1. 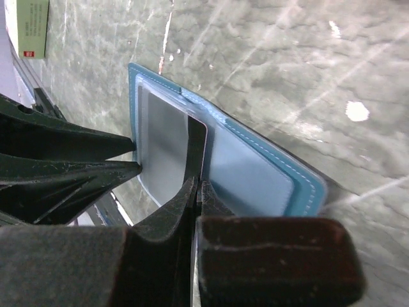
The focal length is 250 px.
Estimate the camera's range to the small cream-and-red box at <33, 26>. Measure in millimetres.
318
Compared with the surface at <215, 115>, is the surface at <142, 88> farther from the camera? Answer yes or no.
Yes
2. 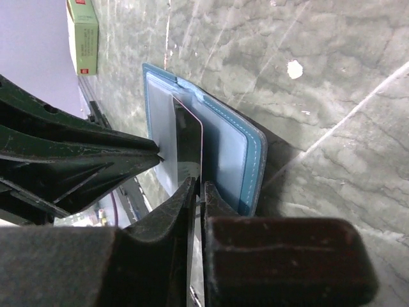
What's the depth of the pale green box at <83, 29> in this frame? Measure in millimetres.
356
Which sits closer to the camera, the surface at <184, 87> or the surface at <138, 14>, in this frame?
surface at <184, 87>
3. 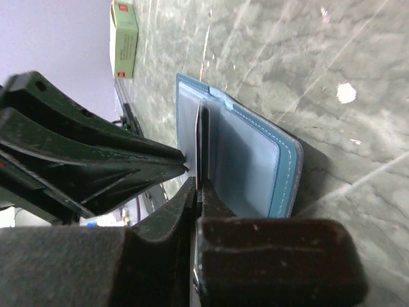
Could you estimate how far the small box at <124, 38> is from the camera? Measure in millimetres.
376
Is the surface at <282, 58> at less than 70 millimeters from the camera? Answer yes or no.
No
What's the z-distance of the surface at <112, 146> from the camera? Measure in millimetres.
188
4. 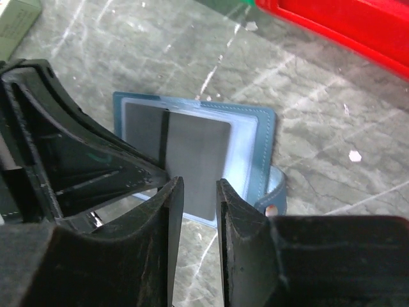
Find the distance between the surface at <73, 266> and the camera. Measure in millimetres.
36
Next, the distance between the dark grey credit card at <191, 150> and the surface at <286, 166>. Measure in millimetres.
79
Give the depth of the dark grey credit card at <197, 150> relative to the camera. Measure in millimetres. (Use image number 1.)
152
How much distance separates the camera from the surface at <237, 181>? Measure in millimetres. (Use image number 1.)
137
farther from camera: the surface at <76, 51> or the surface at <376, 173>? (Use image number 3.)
surface at <76, 51>
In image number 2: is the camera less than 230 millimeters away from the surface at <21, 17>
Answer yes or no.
No
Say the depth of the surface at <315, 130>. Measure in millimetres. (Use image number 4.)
167
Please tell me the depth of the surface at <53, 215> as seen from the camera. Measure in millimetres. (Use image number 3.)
178
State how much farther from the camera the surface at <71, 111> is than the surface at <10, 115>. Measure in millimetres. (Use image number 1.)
193
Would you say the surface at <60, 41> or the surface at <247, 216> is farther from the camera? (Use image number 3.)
surface at <60, 41>
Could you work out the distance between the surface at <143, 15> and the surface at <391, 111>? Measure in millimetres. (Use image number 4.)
206
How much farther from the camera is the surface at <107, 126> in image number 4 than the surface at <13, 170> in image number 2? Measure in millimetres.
115
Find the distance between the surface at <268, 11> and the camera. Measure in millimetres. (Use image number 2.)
101
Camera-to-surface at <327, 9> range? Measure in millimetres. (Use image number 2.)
81
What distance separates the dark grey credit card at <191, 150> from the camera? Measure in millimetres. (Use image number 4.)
215
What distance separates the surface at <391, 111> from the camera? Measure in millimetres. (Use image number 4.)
145
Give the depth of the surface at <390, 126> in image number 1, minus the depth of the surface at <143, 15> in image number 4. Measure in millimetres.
-138
